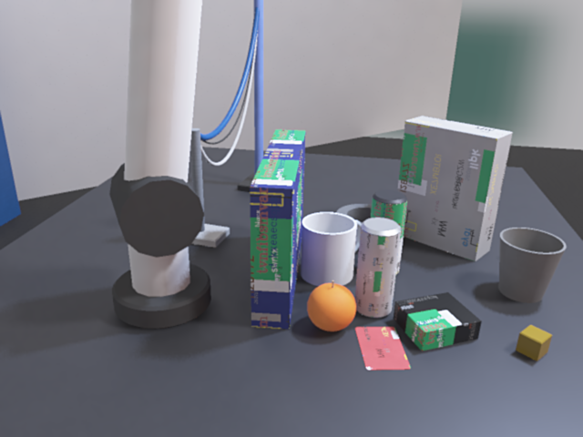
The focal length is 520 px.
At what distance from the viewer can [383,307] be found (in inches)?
28.09

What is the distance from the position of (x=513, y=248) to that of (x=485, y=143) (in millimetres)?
179

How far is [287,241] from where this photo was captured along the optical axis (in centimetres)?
64.3

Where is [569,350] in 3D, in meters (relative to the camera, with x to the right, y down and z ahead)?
(0.359, 0.170, 0.667)

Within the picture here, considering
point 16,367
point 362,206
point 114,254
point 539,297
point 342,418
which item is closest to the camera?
point 342,418

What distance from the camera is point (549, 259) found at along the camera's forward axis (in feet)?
2.38

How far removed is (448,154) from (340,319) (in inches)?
14.52

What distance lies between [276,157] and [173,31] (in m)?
0.22

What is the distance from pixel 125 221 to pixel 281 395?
27.5 centimetres

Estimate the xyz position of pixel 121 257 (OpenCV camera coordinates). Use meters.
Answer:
(-0.287, 0.065, 0.874)

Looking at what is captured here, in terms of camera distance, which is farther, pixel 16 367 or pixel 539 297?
pixel 539 297

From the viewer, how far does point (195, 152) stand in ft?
2.88

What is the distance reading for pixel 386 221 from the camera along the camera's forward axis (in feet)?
2.29

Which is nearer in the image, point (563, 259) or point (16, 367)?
point (16, 367)

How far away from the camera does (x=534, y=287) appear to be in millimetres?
753

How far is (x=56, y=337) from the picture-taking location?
66.8cm

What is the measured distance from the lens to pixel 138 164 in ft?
2.07

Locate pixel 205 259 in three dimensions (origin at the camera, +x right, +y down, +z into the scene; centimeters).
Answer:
(-14.5, 7.0, 87.1)

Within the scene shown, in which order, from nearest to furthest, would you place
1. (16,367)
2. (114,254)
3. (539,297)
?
(16,367) → (539,297) → (114,254)

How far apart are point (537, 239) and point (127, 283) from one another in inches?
24.33

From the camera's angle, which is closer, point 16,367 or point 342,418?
point 342,418

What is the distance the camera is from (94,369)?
61.3 cm

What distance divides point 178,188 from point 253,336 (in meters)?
0.22
